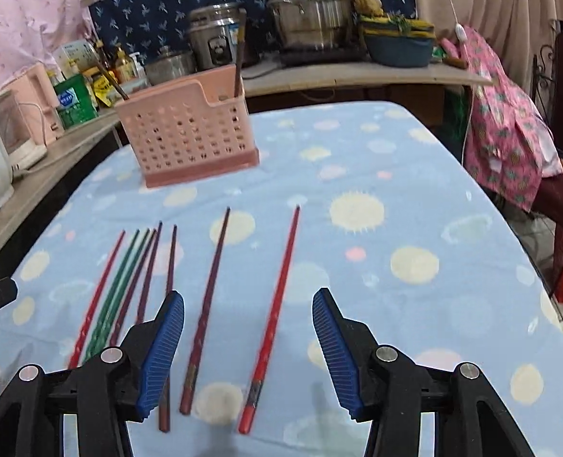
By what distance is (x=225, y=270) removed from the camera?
283 millimetres

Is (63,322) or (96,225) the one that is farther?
(96,225)

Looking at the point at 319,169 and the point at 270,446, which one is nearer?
the point at 270,446

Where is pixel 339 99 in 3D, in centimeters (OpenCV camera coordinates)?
(17.3, -36.7, 78.3)

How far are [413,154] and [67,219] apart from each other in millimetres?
566

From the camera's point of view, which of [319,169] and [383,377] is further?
[319,169]

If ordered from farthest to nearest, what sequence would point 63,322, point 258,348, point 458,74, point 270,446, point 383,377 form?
point 458,74 → point 63,322 → point 258,348 → point 270,446 → point 383,377

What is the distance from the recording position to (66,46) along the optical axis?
823 mm

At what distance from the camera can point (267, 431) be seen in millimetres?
164

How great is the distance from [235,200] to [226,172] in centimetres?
7.6

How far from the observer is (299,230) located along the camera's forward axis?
310 mm

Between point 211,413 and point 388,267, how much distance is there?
18.9 centimetres

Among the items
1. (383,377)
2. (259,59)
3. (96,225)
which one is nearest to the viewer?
(383,377)

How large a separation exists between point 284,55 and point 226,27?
0.750 ft

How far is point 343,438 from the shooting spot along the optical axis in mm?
154

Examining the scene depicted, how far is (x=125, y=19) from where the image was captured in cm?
95.8

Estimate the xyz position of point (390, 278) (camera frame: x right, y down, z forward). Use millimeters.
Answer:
(96, 43, 246)

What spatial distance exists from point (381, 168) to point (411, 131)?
143mm

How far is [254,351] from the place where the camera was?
0.215m

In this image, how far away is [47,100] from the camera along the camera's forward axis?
578 mm

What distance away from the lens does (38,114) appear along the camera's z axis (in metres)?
0.579

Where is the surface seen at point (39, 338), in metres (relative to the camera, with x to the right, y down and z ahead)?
(-0.266, 0.127, 0.232)

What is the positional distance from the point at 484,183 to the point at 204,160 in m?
0.918
